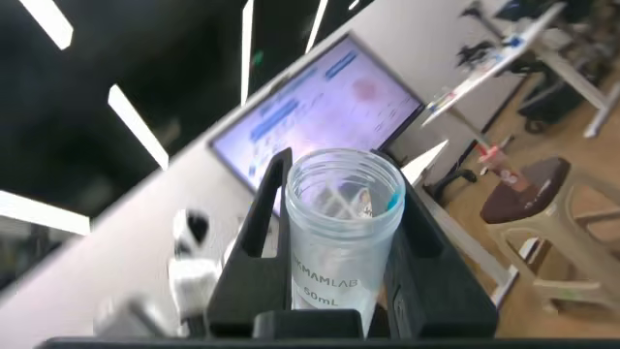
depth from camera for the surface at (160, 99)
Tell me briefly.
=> That's 4.32 m.
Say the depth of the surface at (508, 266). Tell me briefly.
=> The surface at (508, 266) sits about 1.62 m away.
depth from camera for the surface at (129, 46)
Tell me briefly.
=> About 3.45 m from the camera.
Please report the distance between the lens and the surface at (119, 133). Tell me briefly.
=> Close to 4.21 m.
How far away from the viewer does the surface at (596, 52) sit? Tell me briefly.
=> Depth: 2.33 m.
